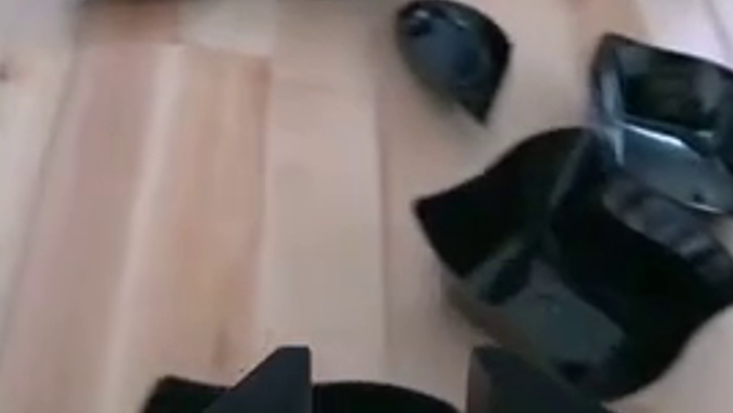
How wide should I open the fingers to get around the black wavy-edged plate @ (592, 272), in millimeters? 86 millimeters
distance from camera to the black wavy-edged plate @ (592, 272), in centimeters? 32 centimeters
